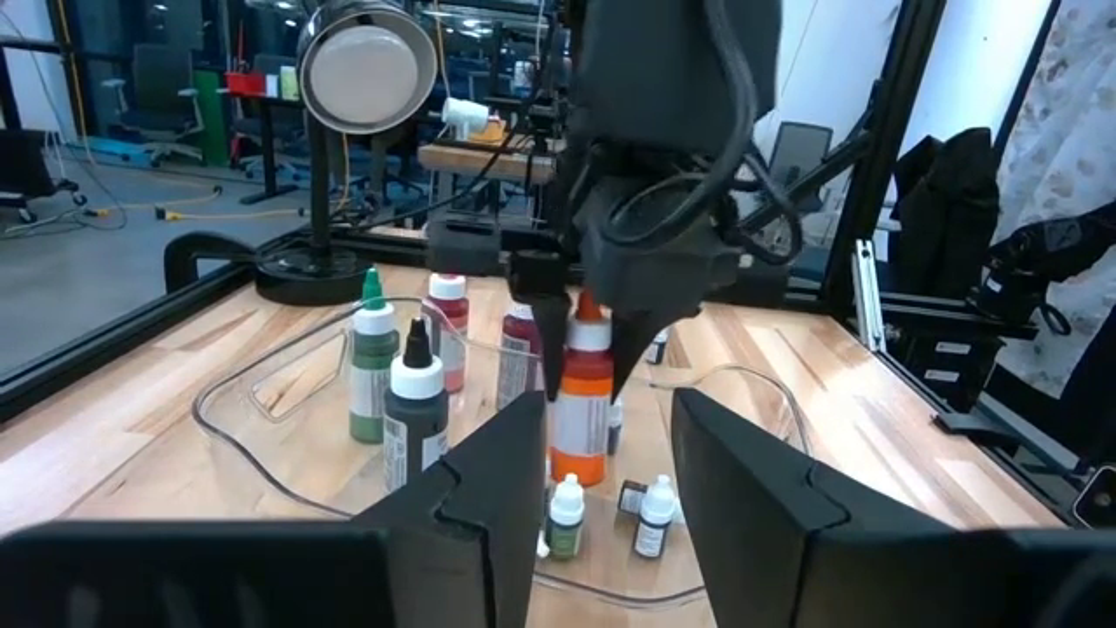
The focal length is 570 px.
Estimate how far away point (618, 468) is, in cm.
40.1
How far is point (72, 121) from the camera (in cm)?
380.7
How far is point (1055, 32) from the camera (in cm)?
274.4
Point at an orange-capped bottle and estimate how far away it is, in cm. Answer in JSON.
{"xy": [579, 419], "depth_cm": 31.4}
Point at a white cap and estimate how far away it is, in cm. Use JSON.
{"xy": [567, 503], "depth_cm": 31.4}
